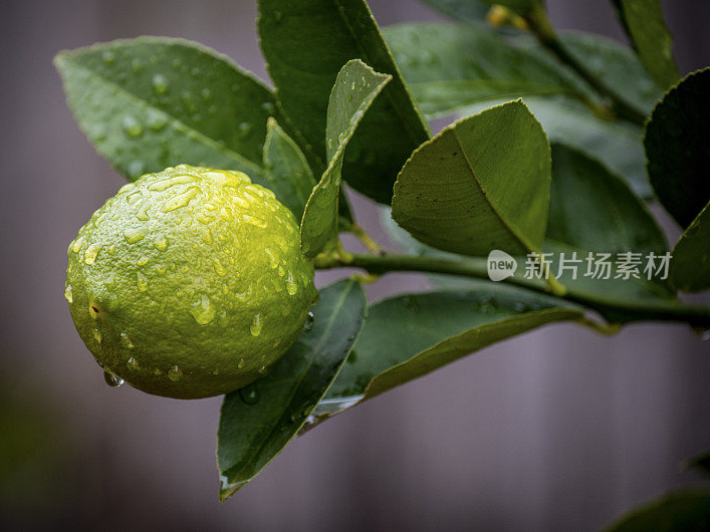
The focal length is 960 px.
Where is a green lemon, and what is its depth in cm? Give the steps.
Position in the image: (189, 283)
Opposite edges: (70, 305), (305, 259)
Apparent size = √((305 − 70)² + (305 − 259)²) = 239 px
True size ≈ 5.1 cm
Depth = focal length × true size / apparent size = 960 × 5.1 / 239 = 20.5 cm
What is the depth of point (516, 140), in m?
0.218
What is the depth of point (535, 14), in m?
0.298
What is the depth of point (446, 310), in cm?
26.5
